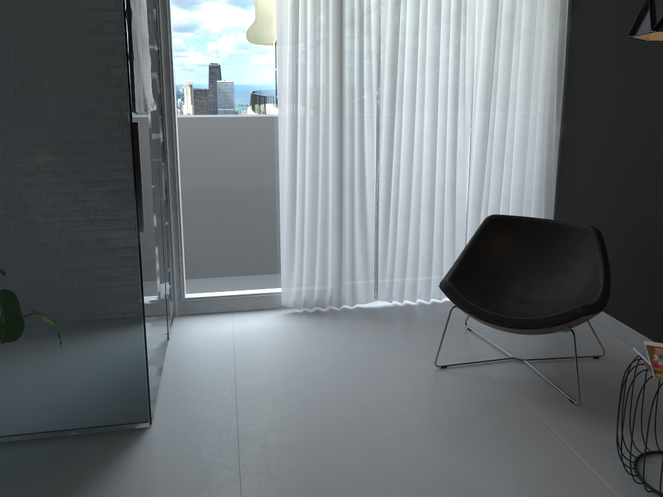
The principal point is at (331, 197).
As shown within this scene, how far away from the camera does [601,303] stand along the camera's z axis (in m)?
2.62

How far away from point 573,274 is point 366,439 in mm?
1426

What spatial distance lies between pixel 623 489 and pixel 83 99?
2411mm

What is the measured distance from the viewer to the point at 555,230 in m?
3.13

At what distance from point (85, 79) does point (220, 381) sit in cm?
153

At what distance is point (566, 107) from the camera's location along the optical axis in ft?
12.1

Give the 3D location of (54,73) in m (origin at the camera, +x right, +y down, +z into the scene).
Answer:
(-1.01, -0.45, 2.09)

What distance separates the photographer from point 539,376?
9.26 ft

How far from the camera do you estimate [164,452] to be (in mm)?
2241

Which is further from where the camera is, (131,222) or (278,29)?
(278,29)

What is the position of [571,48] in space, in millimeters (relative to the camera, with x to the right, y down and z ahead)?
(1509, -939, 3597)

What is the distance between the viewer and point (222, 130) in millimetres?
3467

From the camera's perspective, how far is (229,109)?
3.45 meters

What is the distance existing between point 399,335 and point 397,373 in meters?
0.44

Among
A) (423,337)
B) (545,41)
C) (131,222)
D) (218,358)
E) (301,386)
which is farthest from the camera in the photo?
(545,41)

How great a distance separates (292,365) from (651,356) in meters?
1.63

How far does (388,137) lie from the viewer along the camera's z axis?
11.6ft

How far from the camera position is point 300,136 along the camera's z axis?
3.46m

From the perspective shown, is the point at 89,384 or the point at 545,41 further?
the point at 545,41

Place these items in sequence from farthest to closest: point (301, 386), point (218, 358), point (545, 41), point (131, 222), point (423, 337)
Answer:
point (545, 41) > point (423, 337) > point (218, 358) > point (301, 386) > point (131, 222)

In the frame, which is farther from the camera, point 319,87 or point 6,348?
point 319,87

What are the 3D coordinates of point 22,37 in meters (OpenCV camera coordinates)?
(-1.10, -0.57, 2.05)

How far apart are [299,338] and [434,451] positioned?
1185 mm
